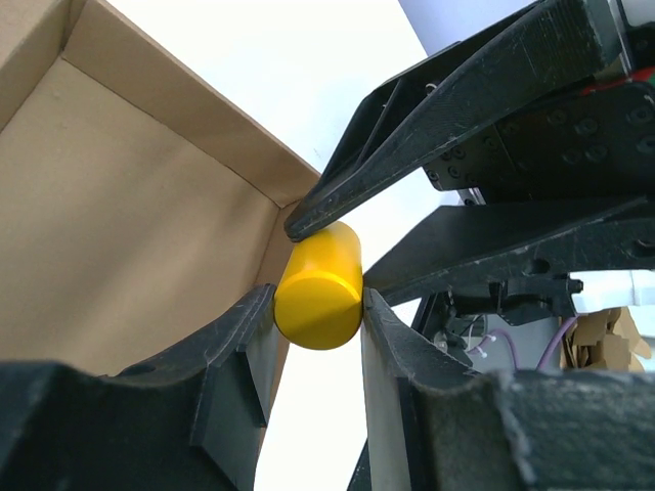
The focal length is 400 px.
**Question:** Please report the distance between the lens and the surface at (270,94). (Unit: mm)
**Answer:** 348

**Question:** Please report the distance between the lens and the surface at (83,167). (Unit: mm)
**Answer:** 240

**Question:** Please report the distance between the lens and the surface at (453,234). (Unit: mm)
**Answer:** 164

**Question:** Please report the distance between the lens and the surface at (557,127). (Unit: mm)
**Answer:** 122

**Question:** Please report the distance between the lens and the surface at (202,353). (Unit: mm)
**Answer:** 84

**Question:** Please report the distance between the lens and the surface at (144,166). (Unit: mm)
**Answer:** 265

